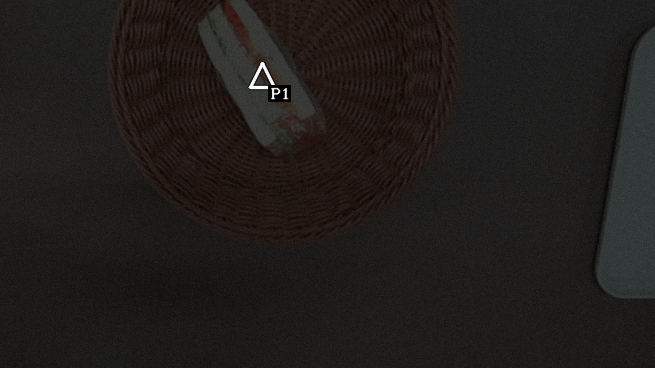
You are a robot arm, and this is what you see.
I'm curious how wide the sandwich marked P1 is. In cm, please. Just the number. 5.5
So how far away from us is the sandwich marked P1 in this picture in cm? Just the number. 46.0
